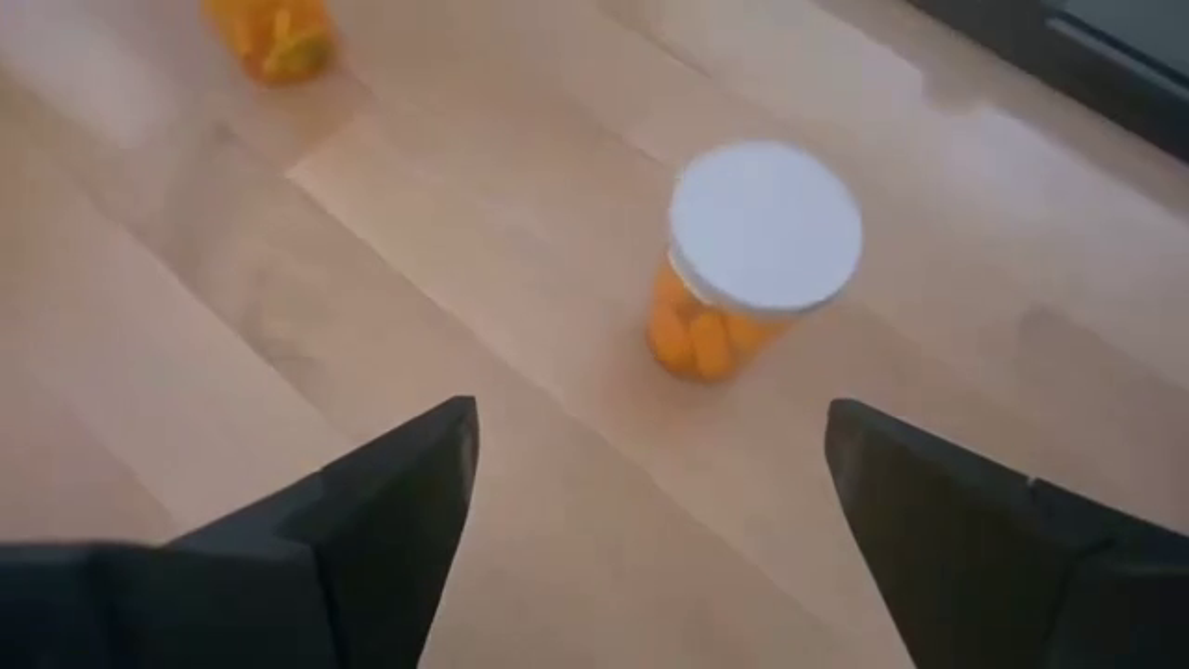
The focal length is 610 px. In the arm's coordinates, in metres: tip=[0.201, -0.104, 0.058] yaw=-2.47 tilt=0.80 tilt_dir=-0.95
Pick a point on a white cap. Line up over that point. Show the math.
White cap: pixel (766, 222)
Spot straight below the gripper: (613, 508)
Error right in the image ≈ 0.032 m
Error up in the image ≈ 0.054 m
Image right, in the arm's axes = (cos(yaw), sin(yaw)) = (cos(-2.47), sin(-2.47)) = (-0.783, -0.622)
Image up, in the arm's axes = (-sin(yaw), cos(yaw)) = (0.622, -0.783)
Move = error right × image right + error up × image up = 0.032 × (-0.783, -0.622) + 0.054 × (0.622, -0.783) = (0.009, -0.062) m
New position = tip + move = (0.201, -0.104) + (0.009, -0.062) = (0.210, -0.166) m
Distance to move = √(0.009² + (-0.062)²) = 0.063 m
Lined up already (within 0.02 m)? 0.063 ≥ 0.02, so no
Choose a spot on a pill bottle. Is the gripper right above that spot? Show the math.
Pill bottle: pixel (274, 30)
Spot straight below the gripper: (613, 508)
Error right in the image ≈ -0.124 m
Error up in the image ≈ 0.160 m
Image right, in the arm's axes = (cos(yaw), sin(yaw)) = (cos(-2.47), sin(-2.47)) = (-0.783, -0.622)
Image up, in the arm's axes = (-sin(yaw), cos(yaw)) = (0.622, -0.783)
Move = error right × image right + error up × image up = -0.124 × (-0.783, -0.622) + 0.160 × (0.622, -0.783) = (0.197, -0.048) m
New position = tip + move = (0.201, -0.104) + (0.197, -0.048) = (0.398, -0.152) m
Distance to move = √(0.197² + (-0.048)²) = 0.203 m
Lined up (within 0.02 m)? 0.203 ≥ 0.02, so no
